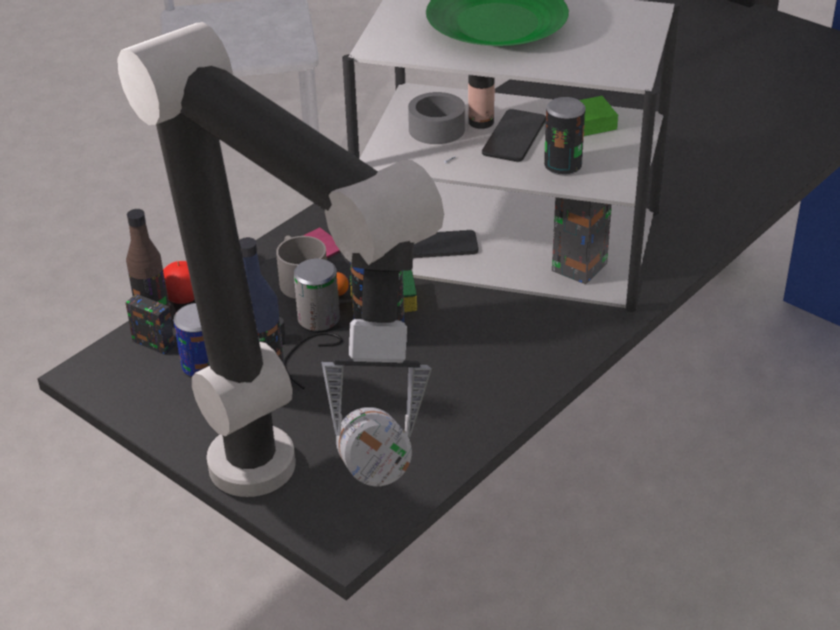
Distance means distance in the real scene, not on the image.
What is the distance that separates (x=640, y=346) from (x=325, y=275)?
58.13 inches

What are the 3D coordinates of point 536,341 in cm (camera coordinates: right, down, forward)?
(20.3, 4.6, 248.8)

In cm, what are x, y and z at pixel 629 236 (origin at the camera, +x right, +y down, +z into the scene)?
(39.6, -14.8, 271.0)

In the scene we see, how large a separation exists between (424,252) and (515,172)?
0.888 feet

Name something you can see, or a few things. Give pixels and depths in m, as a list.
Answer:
- phone (514, 135): 2.574 m
- bottle (480, 101): 2.572 m

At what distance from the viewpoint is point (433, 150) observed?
255.6 cm

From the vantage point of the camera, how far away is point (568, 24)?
2451 mm

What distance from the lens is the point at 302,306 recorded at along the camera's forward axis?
2.49 meters

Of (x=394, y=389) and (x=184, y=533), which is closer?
(x=394, y=389)

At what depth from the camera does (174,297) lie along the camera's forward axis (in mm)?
2553

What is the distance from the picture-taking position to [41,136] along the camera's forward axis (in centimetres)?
460.7

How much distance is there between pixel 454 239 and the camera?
270.1 centimetres

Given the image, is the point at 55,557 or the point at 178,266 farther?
the point at 55,557

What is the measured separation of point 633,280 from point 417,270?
40.2 cm

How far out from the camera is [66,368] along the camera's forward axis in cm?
245.7

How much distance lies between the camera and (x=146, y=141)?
179.91 inches

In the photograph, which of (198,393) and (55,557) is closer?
(198,393)

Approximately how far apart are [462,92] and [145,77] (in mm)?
995
